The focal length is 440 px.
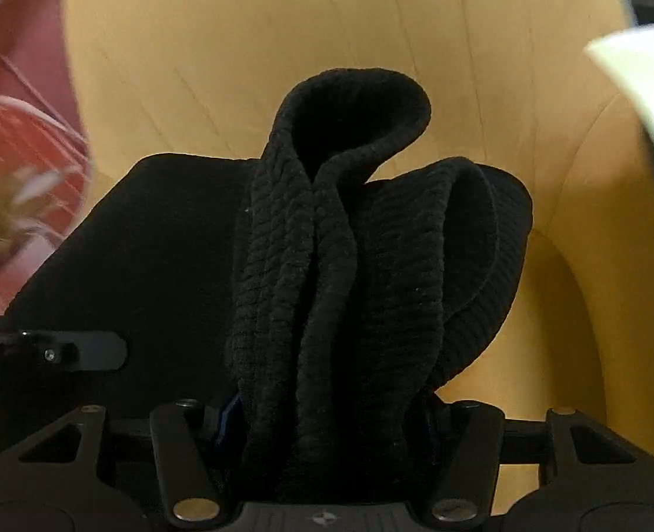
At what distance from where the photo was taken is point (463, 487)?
6.2 centimetres

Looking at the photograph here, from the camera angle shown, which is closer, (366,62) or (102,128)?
(366,62)

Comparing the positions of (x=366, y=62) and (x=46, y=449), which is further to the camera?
(x=366, y=62)

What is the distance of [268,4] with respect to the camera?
0.27m

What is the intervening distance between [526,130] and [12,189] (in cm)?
51.9

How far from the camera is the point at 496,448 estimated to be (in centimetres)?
7.5

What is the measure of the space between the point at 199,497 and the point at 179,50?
12.75 inches

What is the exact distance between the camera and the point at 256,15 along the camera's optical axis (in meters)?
0.27

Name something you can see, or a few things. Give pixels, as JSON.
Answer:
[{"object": "pants", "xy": [351, 263]}]

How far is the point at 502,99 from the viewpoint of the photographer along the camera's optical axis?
0.27m

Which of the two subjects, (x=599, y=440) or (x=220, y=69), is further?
(x=220, y=69)

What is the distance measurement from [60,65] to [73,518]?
435 mm

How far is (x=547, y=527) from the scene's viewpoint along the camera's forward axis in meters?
0.05

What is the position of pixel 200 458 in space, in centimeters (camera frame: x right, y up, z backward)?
(-2.3, -3.5, -7.2)

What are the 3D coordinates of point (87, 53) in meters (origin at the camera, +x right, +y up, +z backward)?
(-0.205, 0.185, -0.308)

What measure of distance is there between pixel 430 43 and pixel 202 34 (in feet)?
0.53

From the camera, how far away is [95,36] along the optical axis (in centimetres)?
29.7

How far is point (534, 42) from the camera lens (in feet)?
0.78
